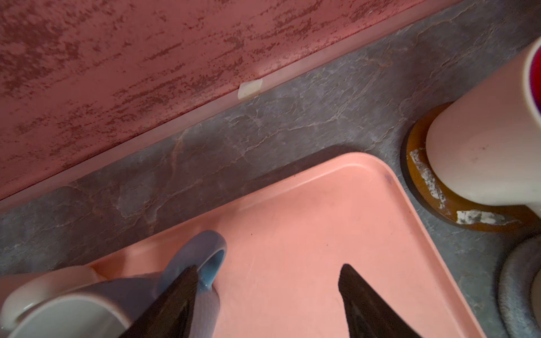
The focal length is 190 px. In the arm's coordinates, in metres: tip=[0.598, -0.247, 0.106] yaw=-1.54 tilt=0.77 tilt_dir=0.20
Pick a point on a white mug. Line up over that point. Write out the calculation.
White mug: pixel (483, 137)
Where the gripper would land: (281, 255)
Gap right in the picture ~ 0.127 m
Gap up in the picture ~ 0.068 m
Picture right, in the arm's axes = (cos(yaw), sin(yaw)) = (cos(-1.54), sin(-1.54)) = (0.031, -1.000)
Picture up, in the arm's axes = (-sin(yaw), cos(yaw)) = (1.000, 0.031)
Move = gap right * picture right + gap up * picture up = 0.127 * (0.031, -1.000) + 0.068 * (1.000, 0.031) = (0.072, -0.125) m
Target = tip + move = (0.598, -0.247) + (0.072, -0.125) = (0.670, -0.372) m
Length of the move = sqrt(0.072**2 + (-0.125)**2) = 0.144 m
Lined up already (within 0.02 m)? 0.144 >= 0.02, so no
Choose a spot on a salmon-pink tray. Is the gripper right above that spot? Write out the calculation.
Salmon-pink tray: pixel (337, 215)
Where the gripper would land: (281, 255)
Gap right in the picture ~ 0.053 m
Gap up in the picture ~ 0.032 m
Picture right, in the arm's axes = (cos(yaw), sin(yaw)) = (cos(-1.54), sin(-1.54)) = (0.031, -1.000)
Picture up, in the arm's axes = (-sin(yaw), cos(yaw)) = (1.000, 0.031)
Move = gap right * picture right + gap up * picture up = 0.053 * (0.031, -1.000) + 0.032 * (1.000, 0.031) = (0.034, -0.052) m
Target = tip + move = (0.598, -0.247) + (0.034, -0.052) = (0.632, -0.299) m
Length of the move = sqrt(0.034**2 + (-0.052)**2) = 0.062 m
Lined up (within 0.02 m)? 0.062 >= 0.02, so no
